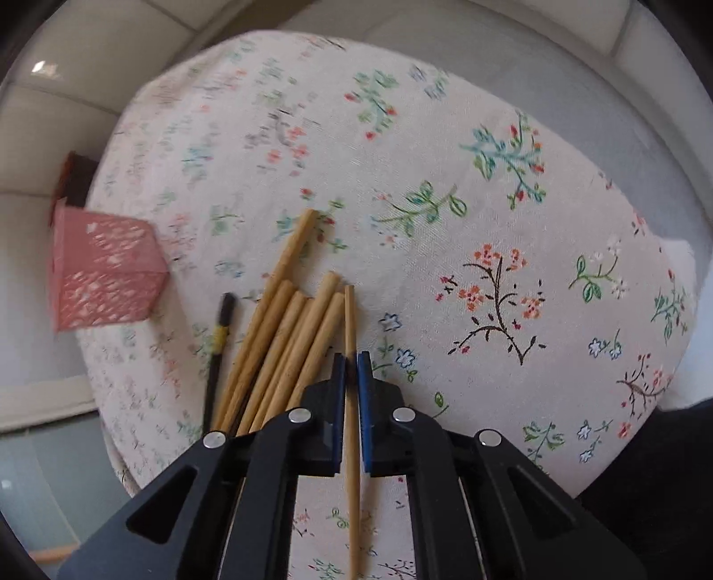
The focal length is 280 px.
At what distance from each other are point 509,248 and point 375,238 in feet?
0.213

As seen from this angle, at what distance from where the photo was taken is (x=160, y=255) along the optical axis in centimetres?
19.1

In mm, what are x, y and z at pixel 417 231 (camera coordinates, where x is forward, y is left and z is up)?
(125, -31, 30)

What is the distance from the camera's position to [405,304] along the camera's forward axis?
12.8cm

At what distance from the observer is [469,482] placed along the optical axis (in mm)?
61

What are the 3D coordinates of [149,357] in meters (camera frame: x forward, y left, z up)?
(0.209, 0.197, -0.060)

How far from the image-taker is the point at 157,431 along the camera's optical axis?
215 mm

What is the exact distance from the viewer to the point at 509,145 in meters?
0.106

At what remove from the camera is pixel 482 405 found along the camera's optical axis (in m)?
0.115

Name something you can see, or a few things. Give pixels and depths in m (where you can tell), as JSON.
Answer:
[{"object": "black chopstick", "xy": [219, 344], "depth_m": 0.165}, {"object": "basket", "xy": [107, 277]}]

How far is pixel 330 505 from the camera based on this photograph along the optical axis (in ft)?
0.472

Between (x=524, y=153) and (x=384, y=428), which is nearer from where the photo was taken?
(x=384, y=428)

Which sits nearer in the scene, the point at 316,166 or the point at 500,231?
the point at 500,231

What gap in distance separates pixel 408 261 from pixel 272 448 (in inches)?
3.84

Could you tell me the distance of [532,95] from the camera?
9.8 centimetres

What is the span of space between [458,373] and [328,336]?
0.220 ft

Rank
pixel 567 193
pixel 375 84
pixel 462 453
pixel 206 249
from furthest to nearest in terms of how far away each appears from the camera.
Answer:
pixel 206 249 > pixel 375 84 > pixel 567 193 > pixel 462 453

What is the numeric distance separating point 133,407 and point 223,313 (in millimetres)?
232
